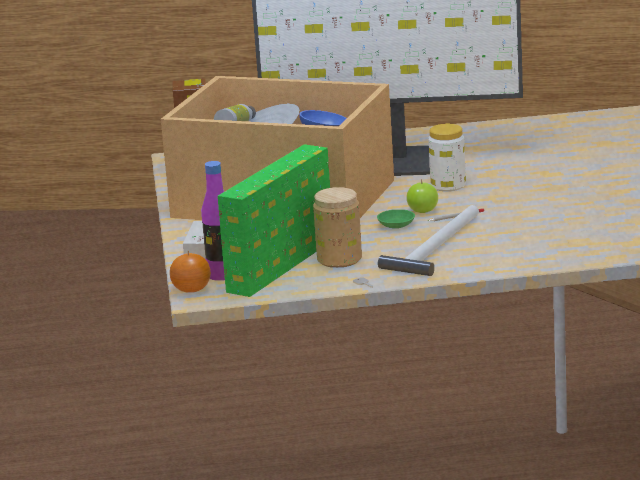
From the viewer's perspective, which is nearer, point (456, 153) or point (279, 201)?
point (279, 201)

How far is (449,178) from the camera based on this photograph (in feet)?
14.130

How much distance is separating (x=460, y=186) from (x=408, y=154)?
24.3 centimetres

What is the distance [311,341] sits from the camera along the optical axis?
5.922 metres

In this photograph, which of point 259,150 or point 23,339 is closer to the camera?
point 259,150

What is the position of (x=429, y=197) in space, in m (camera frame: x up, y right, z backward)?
(0.088, 0.226, -4.182)

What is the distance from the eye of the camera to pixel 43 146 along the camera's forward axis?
6999mm

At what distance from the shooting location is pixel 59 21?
682.1 centimetres

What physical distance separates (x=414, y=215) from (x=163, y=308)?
86.19 inches

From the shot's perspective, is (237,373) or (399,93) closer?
(399,93)

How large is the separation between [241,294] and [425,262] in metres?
0.359

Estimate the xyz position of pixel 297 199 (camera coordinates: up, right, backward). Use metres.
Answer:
(0.079, -0.044, -3.960)

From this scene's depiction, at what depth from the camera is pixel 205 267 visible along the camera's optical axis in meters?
3.875

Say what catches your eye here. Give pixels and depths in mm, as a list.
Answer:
- jar (447,157): 4289 mm
- monitor (396,52): 4411 mm

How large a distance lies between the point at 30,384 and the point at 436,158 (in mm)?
1912

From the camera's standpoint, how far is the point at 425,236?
409.3cm

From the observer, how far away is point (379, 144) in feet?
14.090

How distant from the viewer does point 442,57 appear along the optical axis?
14.467 feet
